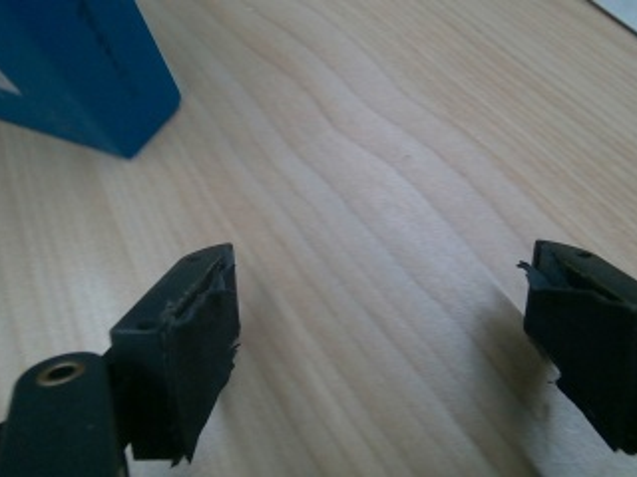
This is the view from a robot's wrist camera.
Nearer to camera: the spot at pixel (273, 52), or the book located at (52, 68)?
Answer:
the book located at (52, 68)
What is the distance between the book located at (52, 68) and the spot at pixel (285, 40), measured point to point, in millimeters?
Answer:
around 81 mm
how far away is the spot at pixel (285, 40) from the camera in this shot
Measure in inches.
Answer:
around 6.2 in
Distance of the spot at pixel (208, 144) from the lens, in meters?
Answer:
around 0.136 m
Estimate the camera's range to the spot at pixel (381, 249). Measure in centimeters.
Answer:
around 11.5 cm
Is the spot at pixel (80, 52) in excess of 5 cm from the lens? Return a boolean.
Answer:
true
